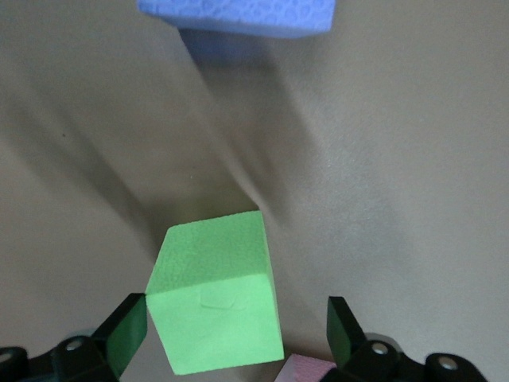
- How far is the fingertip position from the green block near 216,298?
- Roughly 1.0 in
